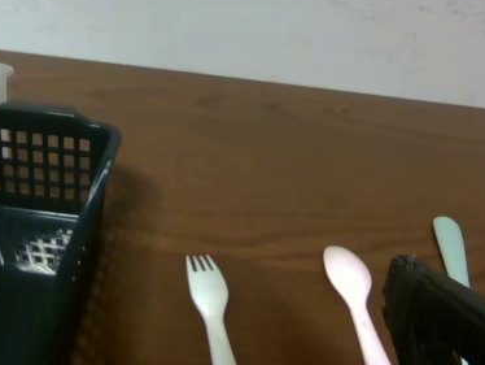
gripper tip distance to the fork: 20.8 centimeters
the spoon @ (348, 273) left or right of hand: Right
remaining TCP advance to the spoon @ (348, 273): 16.5 centimeters
